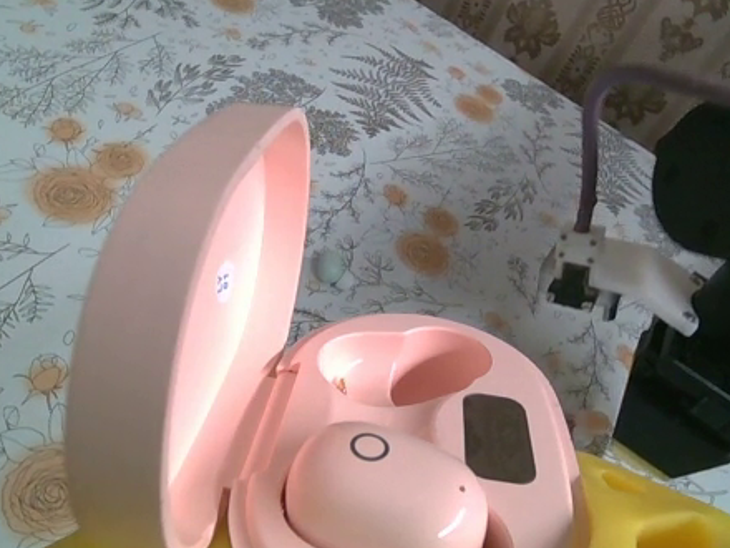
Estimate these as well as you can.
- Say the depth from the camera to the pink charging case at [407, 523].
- Approx. 70 mm
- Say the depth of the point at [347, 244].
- Approx. 424 mm
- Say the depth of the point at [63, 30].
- Approx. 468 mm
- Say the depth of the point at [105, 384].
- Approx. 65 mm
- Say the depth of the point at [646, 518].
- Approx. 77 mm
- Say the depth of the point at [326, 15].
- Approx. 615 mm
